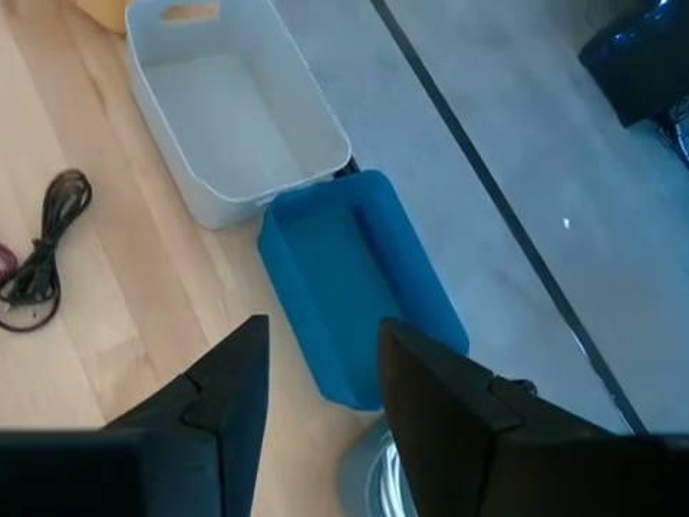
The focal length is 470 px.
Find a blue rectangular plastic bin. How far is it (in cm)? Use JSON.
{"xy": [350, 273], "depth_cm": 45.5}
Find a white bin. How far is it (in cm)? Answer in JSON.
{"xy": [246, 128], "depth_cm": 46.7}
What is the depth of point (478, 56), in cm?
202.7
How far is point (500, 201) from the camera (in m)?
1.773
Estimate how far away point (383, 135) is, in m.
1.673
